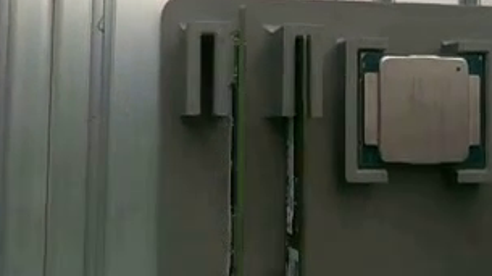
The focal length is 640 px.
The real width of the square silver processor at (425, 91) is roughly 3.8 cm.
